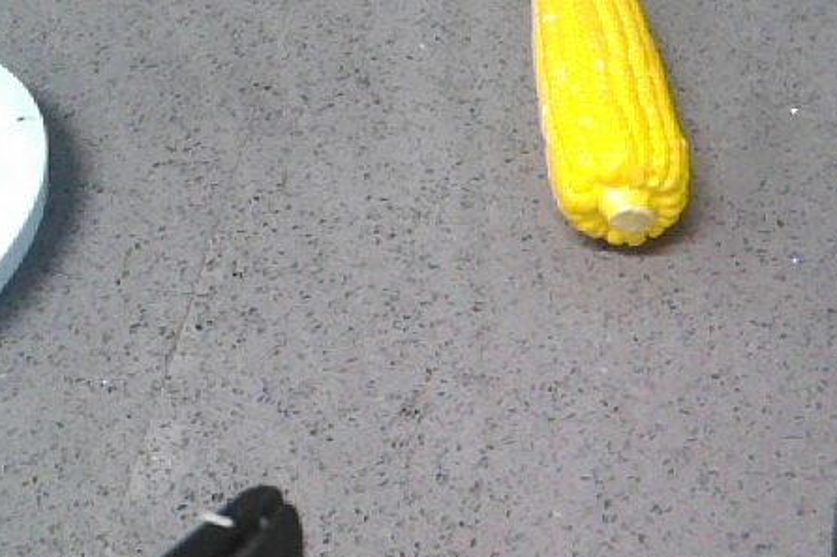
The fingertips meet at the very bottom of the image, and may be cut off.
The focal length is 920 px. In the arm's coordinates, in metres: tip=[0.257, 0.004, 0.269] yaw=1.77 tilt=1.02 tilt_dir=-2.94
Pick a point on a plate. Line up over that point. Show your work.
Plate: at (2, 119)
Going straight down, the gripper lands: below the picture
Offset right in the picture ≈ -0.223 m
Offset up in the picture ≈ 0.237 m
Picture right, in the arm's axes = (cos(yaw), sin(yaw)) = (cos(1.77), sin(1.77)) = (-0.198, 0.980)
Picture up, in the arm's axes = (-sin(yaw), cos(yaw)) = (-0.980, -0.198)
Move = offset right × picture right + offset up × picture up = -0.223 × (-0.198, 0.980) + 0.237 × (-0.980, -0.198) = (-0.188, -0.265) m
Target = tip + move = (0.257, 0.004) + (-0.188, -0.265) = (0.069, -0.261) m
Distance to move = √((-0.188)² + (-0.265)²) = 0.325 m
Lined up before moving (within 0.02 m)? 0.325 ≥ 0.02, so no
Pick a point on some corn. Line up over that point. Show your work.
Corn: at (610, 128)
Going straight down, the gripper lands: below the picture
Offset right in the picture ≈ 0.015 m
Offset up in the picture ≈ 0.195 m
Picture right, in the arm's axes = (cos(yaw), sin(yaw)) = (cos(1.77), sin(1.77)) = (-0.198, 0.980)
Picture up, in the arm's axes = (-sin(yaw), cos(yaw)) = (-0.980, -0.198)
Move = offset right × picture right + offset up × picture up = 0.015 × (-0.198, 0.980) + 0.195 × (-0.980, -0.198) = (-0.194, -0.024) m
Target = tip + move = (0.257, 0.004) + (-0.194, -0.024) = (0.063, -0.020) m
Distance to move = √((-0.194)² + (-0.024)²) = 0.195 m
Lined up before moving (within 0.02 m)? 0.195 ≥ 0.02, so no
